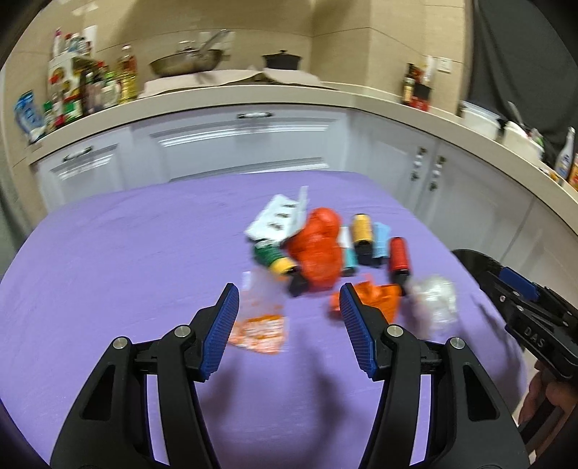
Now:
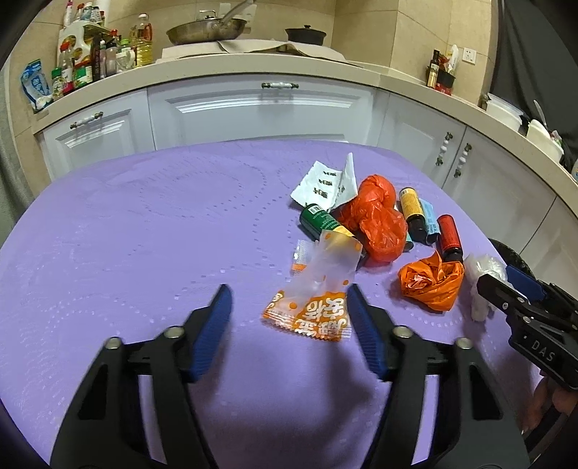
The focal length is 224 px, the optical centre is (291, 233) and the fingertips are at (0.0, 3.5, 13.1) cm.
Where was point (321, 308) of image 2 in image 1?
[259, 327]
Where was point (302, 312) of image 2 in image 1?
[242, 330]
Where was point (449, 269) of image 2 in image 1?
[386, 291]
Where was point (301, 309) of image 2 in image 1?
[242, 328]
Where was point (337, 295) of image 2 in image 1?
[273, 317]
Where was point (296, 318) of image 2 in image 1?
[239, 334]
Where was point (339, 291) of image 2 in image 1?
[274, 314]
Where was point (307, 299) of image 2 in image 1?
[246, 320]
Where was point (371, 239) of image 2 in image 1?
[308, 269]
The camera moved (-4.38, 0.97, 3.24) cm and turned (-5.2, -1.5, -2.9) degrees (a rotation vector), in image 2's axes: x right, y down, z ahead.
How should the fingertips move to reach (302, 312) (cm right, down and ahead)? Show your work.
In image 1: (242, 330)
Lens distortion: too large to triangulate
Estimated depth ~ 13.4 cm
Right of the camera ~ 0.7 cm
Down from the camera ~ 5.0 cm
From the fingertips = (right, down, depth) - fingertips = (0.7, 5.0, 13.4) - (0.0, 3.5, 13.1) = (0.7, 1.5, 0.3) cm
Between the fingers? maybe
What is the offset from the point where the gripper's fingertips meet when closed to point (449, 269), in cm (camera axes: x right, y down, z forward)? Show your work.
In image 1: (386, 291)
Lens distortion: too large to triangulate
Estimated depth ~ 14.4 cm
Right of the camera ~ 12.6 cm
Down from the camera ~ 2.9 cm
From the fingertips = (right, down, depth) - fingertips = (12.6, 2.9, 14.4) - (0.0, 3.5, 13.1) = (12.6, -0.6, 1.3) cm
Between the fingers? no
